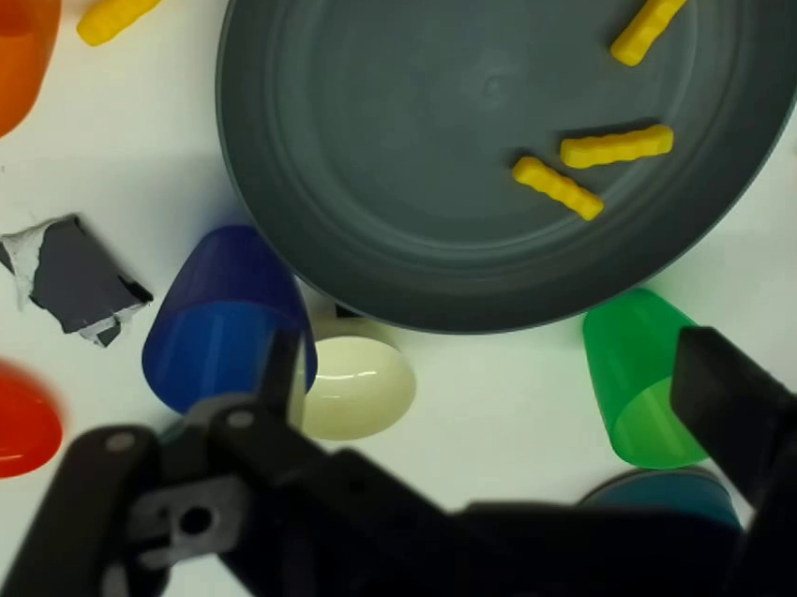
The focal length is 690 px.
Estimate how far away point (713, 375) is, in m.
0.14
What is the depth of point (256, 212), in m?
0.32
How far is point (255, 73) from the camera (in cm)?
29.4
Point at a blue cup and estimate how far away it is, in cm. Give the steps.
Position in the image: (231, 303)
Edge pixels: (150, 331), (301, 300)
Size in pixels = √((301 - 150)² + (331 - 300)²) = 154 px
True size ≈ 6.7 cm
Depth = focal length × true size / size in pixels = 690 × 6.7 / 154 = 30.0 cm
